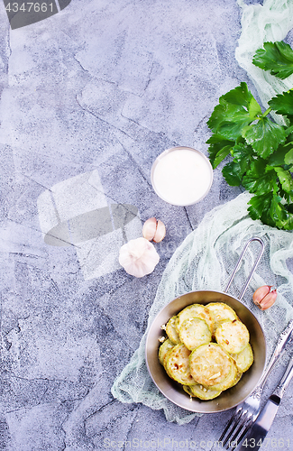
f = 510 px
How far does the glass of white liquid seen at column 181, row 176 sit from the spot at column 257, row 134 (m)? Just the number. 0.108
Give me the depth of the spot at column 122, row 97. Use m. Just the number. 0.715
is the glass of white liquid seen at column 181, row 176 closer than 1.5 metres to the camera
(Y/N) Y
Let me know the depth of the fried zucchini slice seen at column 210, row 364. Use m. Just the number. 0.577
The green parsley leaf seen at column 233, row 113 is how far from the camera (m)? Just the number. 0.629
